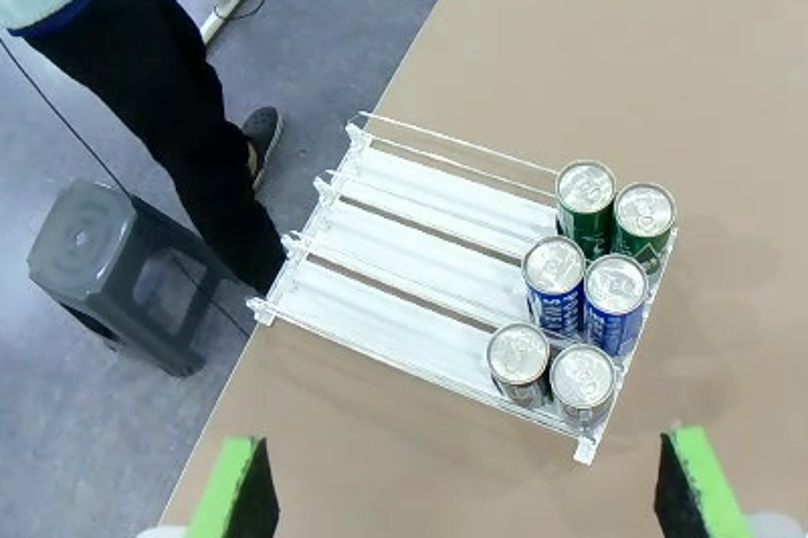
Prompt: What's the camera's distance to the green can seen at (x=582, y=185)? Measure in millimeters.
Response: 614 millimeters

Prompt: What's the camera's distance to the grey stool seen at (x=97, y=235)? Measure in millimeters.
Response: 1424 millimeters

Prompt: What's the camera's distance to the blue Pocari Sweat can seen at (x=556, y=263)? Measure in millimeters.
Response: 585 millimeters

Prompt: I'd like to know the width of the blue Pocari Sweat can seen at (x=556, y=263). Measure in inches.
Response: 1.7 inches

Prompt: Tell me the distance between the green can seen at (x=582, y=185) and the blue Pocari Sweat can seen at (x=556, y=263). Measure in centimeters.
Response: 7.6 centimeters

